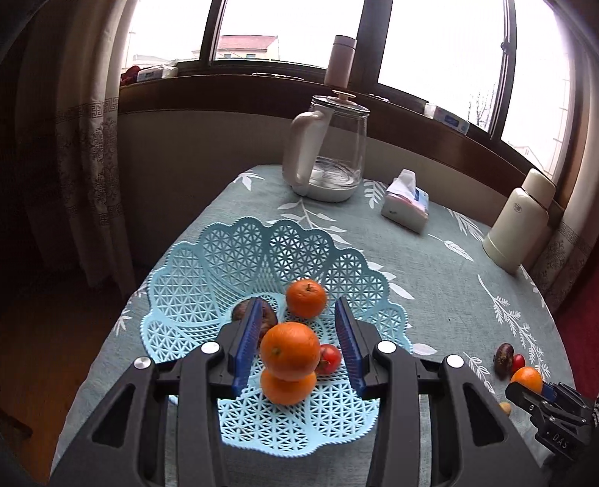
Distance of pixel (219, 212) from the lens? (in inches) 12.5 inches
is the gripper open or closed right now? The gripper is open.
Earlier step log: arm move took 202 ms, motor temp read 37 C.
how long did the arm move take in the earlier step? The arm move took 202 ms.
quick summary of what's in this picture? A table by a window with a leaf-patterned cloth holds a light blue basket of fruit, a glass kettle, a tissue pack and a pale bottle, with dark gripper fingers in the foreground.
